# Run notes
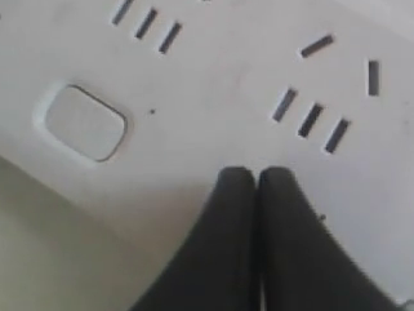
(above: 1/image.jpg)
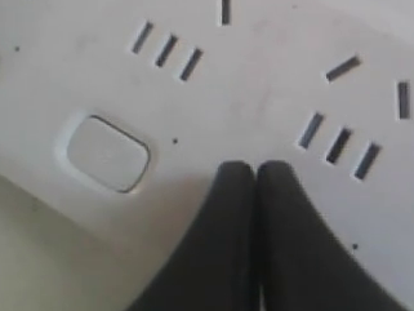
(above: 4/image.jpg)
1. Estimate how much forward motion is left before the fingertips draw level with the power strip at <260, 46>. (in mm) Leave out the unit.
14
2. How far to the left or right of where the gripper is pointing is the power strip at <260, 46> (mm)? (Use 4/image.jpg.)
4 to the right
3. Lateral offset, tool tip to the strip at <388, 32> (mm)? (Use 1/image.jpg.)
30 to the right
